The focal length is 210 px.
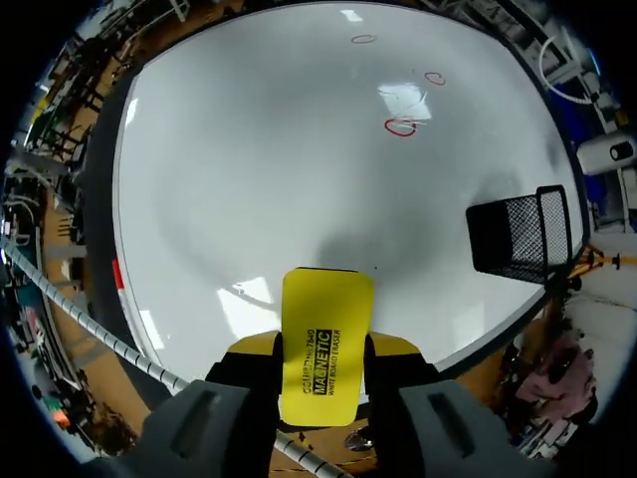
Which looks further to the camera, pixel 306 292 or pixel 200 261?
pixel 200 261

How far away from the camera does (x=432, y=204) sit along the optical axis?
7.11 inches

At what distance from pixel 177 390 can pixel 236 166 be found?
286mm

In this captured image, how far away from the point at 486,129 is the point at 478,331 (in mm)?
255

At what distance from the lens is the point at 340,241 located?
0.178 m

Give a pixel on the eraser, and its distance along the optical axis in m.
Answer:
[325, 344], 0.094 m

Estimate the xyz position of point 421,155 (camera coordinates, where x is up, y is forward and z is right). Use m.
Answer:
(0.088, 0.180, 0.097)

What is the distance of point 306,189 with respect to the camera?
0.177 metres

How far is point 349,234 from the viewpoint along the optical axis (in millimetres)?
178

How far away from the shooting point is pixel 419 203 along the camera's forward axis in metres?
0.180

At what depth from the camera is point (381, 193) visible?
0.179 metres

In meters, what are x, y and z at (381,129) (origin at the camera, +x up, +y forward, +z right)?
(0.111, 0.178, 0.057)

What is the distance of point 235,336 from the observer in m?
0.176

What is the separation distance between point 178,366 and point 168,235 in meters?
0.156

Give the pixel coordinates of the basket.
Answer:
(518, 234)

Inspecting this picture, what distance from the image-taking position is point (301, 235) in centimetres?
17.7

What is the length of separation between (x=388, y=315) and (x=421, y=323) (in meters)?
0.039
